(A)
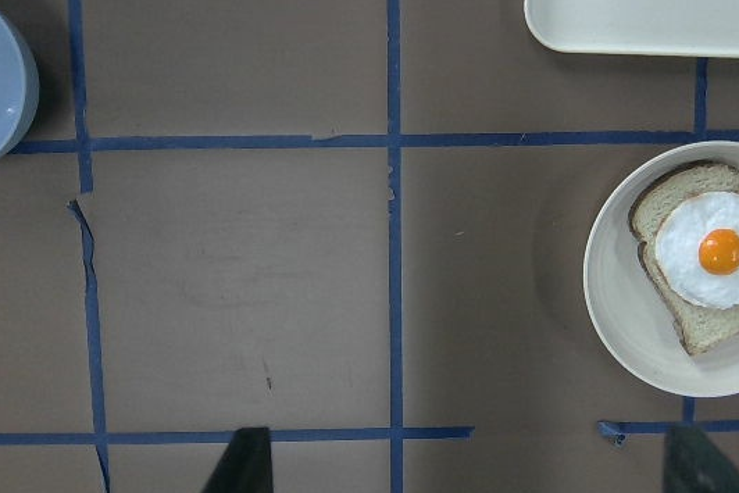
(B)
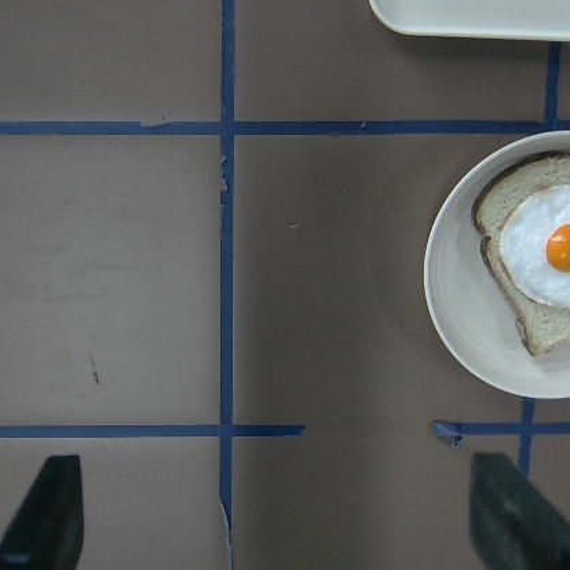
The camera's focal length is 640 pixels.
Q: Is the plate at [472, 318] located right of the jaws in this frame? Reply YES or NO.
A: YES
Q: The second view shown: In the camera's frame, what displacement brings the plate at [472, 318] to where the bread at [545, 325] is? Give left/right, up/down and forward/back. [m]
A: 0.05 m to the right, 0.00 m down and 0.01 m back
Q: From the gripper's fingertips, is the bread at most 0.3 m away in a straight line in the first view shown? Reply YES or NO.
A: NO
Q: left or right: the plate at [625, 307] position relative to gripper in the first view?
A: Right
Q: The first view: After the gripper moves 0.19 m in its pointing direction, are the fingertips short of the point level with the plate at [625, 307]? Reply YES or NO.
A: YES
